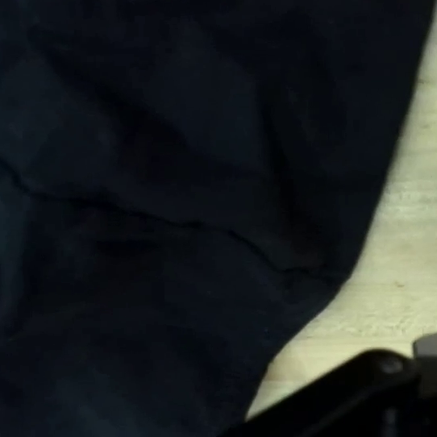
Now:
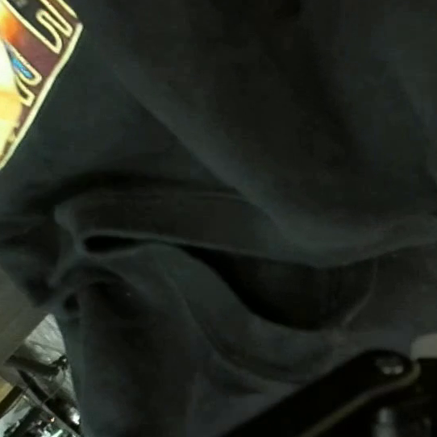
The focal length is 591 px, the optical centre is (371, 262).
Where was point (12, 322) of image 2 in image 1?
out of view
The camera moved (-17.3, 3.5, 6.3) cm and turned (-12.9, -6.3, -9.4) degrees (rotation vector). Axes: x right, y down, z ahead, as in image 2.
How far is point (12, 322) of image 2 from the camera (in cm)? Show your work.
In image 1: out of view, so can't triangulate
Depth by eye ≈ 69.3 cm
